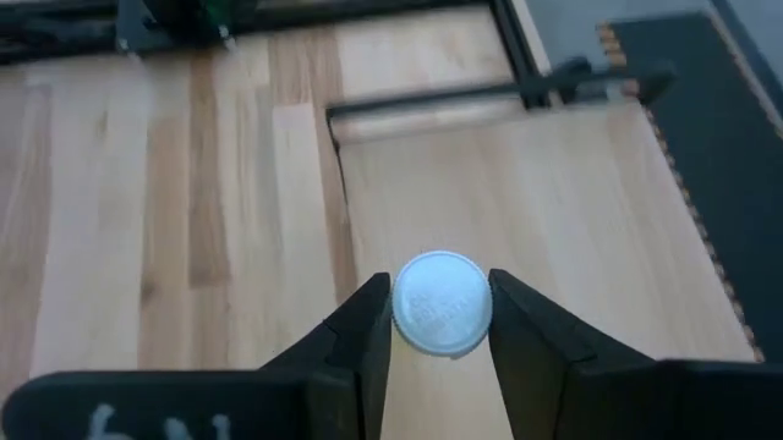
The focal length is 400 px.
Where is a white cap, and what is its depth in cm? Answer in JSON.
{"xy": [442, 295], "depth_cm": 10.0}
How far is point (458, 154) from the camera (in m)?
0.241
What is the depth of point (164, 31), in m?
0.432
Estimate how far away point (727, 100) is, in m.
1.447
